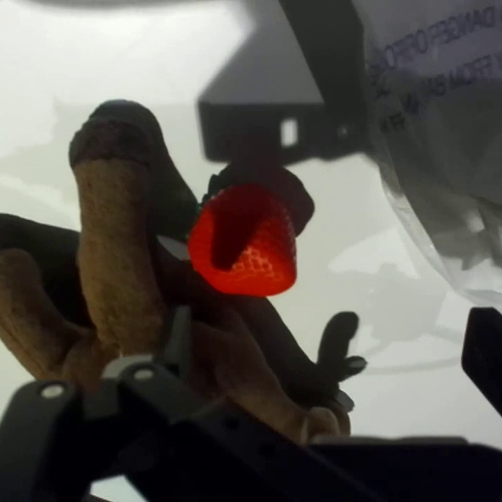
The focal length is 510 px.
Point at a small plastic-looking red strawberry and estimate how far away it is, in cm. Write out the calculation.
Pixel: (253, 245)
Edges: (241, 184), (241, 295)
Apparent size = 295 - 184 = 111 px
Physical size ≈ 4.3 cm
Distance = focal length * physical size / apparent size = 510 * 4.3 / 111 = 19.8 cm
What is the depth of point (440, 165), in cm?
14.8
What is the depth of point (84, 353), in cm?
18.7
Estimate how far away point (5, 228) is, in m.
0.23
